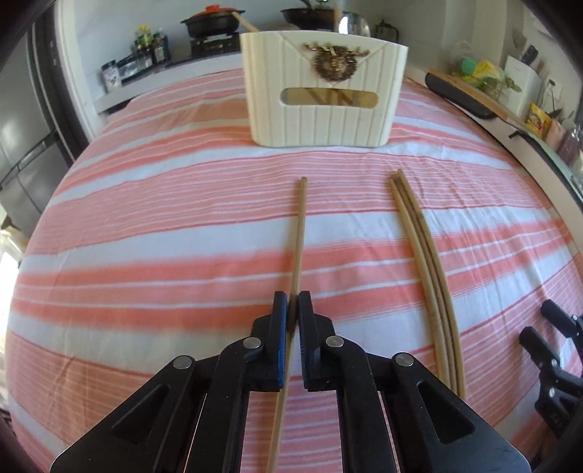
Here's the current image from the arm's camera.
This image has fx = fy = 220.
Does the cream utensil basket at (324,95) lie farther from the camera than the single wooden chopstick at (299,239)? (Y/N)
Answer: Y
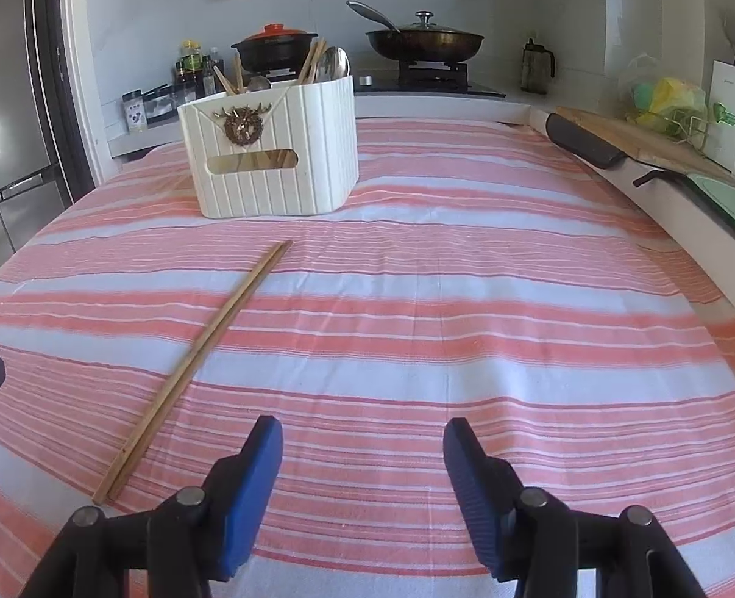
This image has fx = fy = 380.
Does the surface at (458,463) lie farther from the camera than the ribbed cream holder at (276,158)? (Y/N)
Answer: N
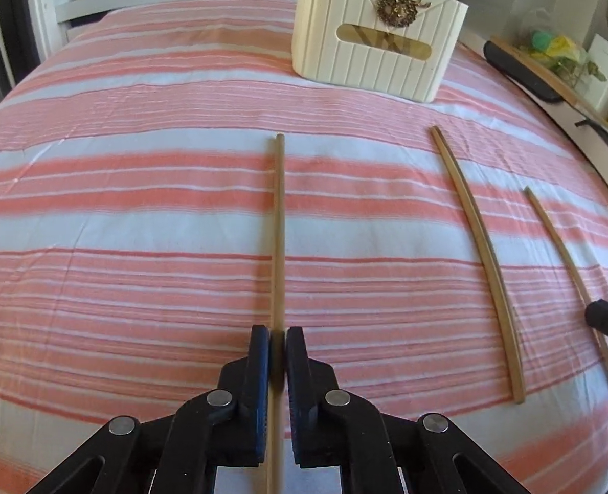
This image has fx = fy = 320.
Does the cream utensil caddy at (376,51) lie farther from the camera than the wooden chopstick at (277,235)? (Y/N)
Answer: Y
